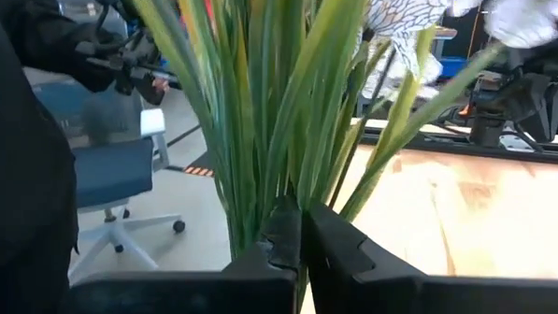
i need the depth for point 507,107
About 392 mm.
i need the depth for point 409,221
About 449 mm.
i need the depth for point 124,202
About 1278 mm.
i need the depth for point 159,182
About 2211 mm.
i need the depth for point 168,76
About 553 mm.
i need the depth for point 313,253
About 88 mm.
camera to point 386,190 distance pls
About 526 mm.
